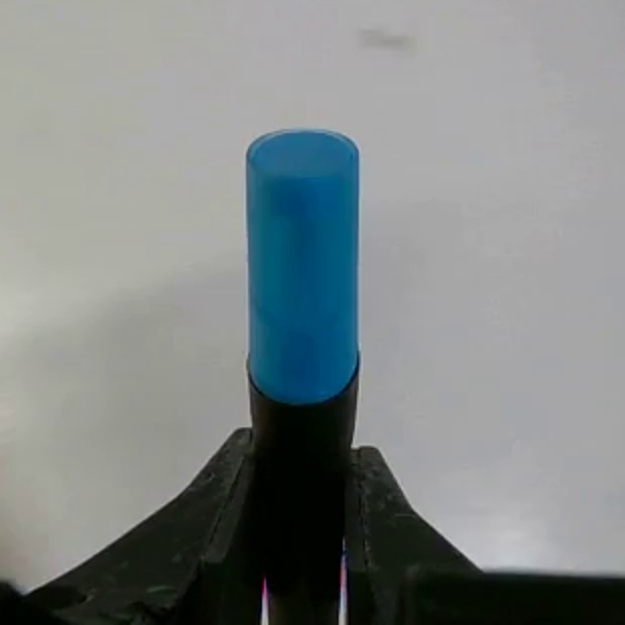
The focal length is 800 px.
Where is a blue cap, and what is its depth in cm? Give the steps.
Location: (301, 279)
Opposite edges: (302, 132), (302, 404)
Size in pixels = 404 − 132 = 272 px
Physical size ≈ 3.5 cm
Depth = focal length × physical size / size in pixels = 800 × 3.5 / 272 = 10.3 cm
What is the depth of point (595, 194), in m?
0.451
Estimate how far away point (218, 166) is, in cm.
36.9
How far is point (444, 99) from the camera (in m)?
0.416
